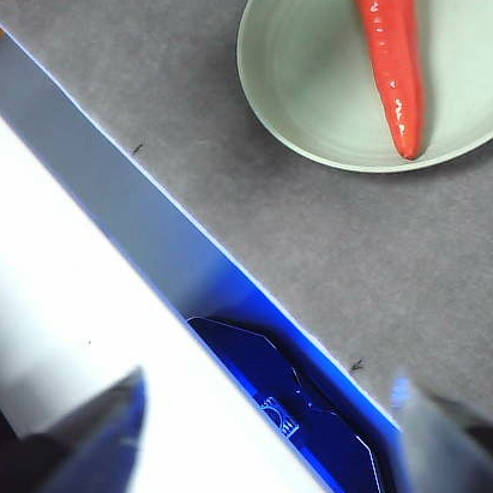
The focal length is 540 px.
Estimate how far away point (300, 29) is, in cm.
37.9
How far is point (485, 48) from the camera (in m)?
0.34
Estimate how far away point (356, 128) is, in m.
0.34
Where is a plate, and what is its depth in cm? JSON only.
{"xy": [492, 46], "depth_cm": 33.6}
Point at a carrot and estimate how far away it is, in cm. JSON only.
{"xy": [388, 13], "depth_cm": 32.8}
